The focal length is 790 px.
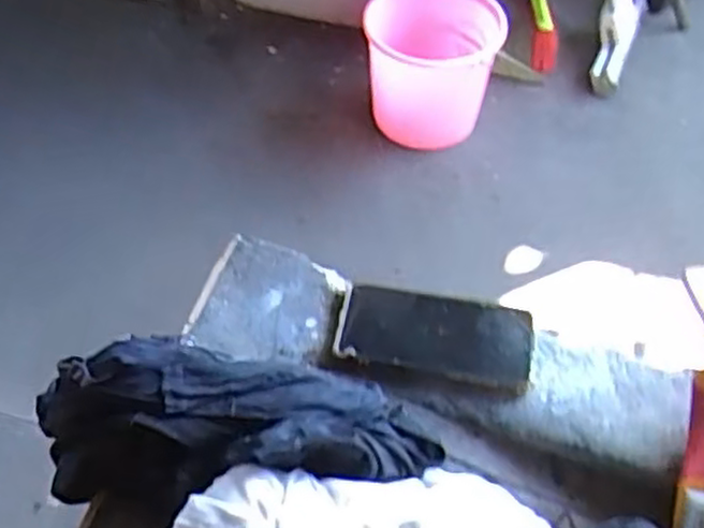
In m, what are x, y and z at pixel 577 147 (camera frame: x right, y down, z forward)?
(0.523, -0.270, 1.862)

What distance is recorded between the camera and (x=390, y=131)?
1.92 meters

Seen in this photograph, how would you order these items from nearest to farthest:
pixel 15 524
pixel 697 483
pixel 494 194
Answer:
pixel 697 483, pixel 15 524, pixel 494 194

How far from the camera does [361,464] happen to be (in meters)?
0.45

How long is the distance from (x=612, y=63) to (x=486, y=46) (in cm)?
48.2

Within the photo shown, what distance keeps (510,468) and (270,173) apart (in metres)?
1.40

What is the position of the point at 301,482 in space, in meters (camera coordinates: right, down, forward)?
(-0.030, 0.126, 0.450)

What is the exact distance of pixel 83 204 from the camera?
197.0 cm

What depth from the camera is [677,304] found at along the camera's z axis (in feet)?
5.53

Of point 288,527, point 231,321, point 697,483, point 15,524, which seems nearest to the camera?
point 288,527

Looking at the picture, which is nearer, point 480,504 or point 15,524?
point 480,504

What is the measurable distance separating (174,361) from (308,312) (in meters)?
0.16

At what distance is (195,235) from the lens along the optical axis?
74.05 inches

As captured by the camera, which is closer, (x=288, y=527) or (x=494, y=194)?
(x=288, y=527)

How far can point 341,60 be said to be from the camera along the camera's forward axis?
2.17 metres

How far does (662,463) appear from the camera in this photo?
0.57 meters

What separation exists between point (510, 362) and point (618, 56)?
1674 millimetres

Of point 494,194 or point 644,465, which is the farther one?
point 494,194

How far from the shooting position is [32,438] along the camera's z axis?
4.324 feet

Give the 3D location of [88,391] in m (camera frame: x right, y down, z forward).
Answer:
(-0.170, 0.082, 0.499)

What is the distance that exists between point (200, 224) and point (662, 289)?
1.05m

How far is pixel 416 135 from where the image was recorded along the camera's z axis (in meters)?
1.91

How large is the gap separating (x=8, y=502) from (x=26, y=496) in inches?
1.19
